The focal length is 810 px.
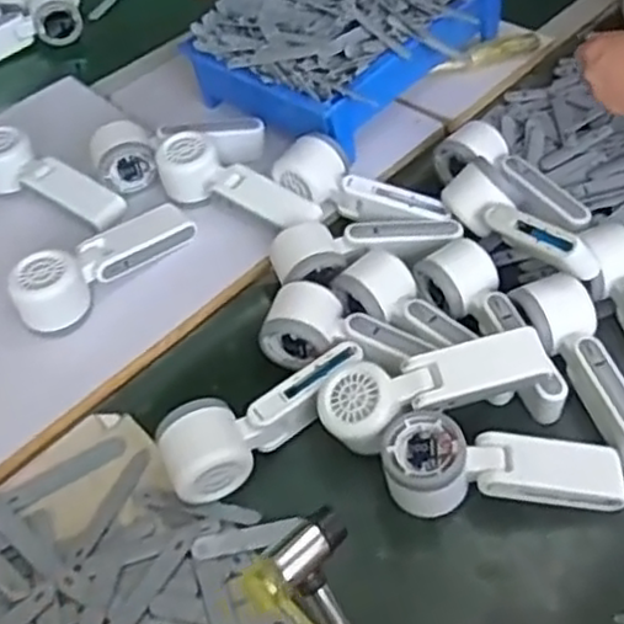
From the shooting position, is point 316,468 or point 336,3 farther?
point 336,3

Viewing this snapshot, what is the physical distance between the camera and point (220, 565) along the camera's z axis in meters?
0.573

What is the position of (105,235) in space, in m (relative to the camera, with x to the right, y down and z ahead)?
(-0.179, -0.067, 0.710)

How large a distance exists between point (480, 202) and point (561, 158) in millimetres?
139

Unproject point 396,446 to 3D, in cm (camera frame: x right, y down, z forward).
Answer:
(5.9, 9.2, 56.8)

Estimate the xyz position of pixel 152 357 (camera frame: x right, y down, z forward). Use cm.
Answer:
(-13.0, 3.6, 67.6)

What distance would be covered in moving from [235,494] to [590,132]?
0.491 m

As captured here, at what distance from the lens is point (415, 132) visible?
0.798 m

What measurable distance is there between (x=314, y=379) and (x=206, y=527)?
128 mm

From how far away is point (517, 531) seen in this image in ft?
1.885

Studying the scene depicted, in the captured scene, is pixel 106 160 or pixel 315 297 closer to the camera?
pixel 315 297

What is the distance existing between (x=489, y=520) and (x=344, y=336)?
0.563 feet

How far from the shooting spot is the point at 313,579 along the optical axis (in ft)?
1.403

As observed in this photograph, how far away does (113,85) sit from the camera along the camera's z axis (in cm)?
89.7

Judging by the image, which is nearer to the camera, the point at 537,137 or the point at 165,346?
the point at 165,346

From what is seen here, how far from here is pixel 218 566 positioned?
0.572 m

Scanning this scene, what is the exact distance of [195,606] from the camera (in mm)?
557

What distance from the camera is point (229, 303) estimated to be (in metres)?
0.713

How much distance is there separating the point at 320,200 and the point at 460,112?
7.82 inches

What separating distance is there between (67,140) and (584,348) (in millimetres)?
548

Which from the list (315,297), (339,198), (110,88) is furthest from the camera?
(110,88)

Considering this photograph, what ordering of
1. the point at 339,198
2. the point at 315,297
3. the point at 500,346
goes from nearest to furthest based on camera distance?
the point at 500,346, the point at 315,297, the point at 339,198

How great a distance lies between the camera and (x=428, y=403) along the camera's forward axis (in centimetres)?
58.1
